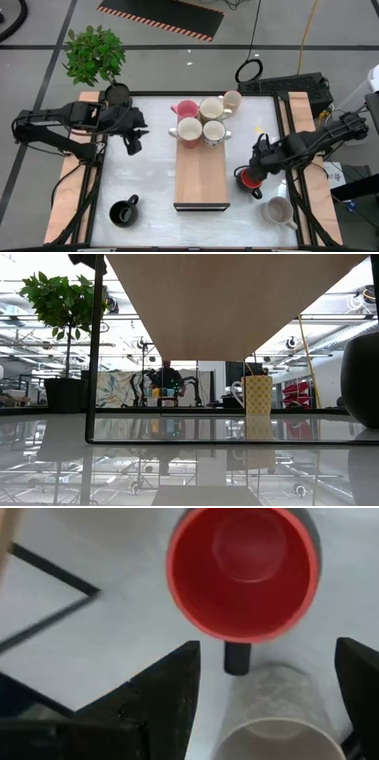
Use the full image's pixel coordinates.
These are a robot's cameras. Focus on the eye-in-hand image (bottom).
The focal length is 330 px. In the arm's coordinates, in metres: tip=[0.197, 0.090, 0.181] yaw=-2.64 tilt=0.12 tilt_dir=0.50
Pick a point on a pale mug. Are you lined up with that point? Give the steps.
Pale mug: at (277, 731)
Spot straight below the gripper: (272, 544)
Offset right in the picture ≈ 0.014 m
Offset up in the picture ≈ -0.174 m
Picture right, in the arm's axes = (cos(yaw), sin(yaw)) = (cos(-2.64), sin(-2.64)) = (-0.877, -0.481)
Picture up, in the arm's axes = (-sin(yaw), cos(yaw)) = (0.481, -0.877)
Move = offset right × picture right + offset up × picture up = 0.014 × (-0.877, -0.481) + (-0.174) × (0.481, -0.877) = (-0.096, 0.146) m
Goal = tip + move = (0.197, 0.090) + (-0.096, 0.146) = (0.101, 0.236) m
Length of the move = √((-0.096)² + 0.146²) = 0.175 m
Lined up (within 0.02 m)? 0.175 ≥ 0.02, so no
